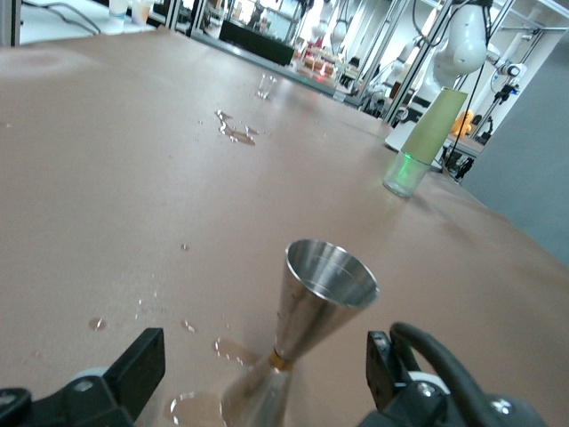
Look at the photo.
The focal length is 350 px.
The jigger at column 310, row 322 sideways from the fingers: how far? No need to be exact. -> 0.02 meters right.
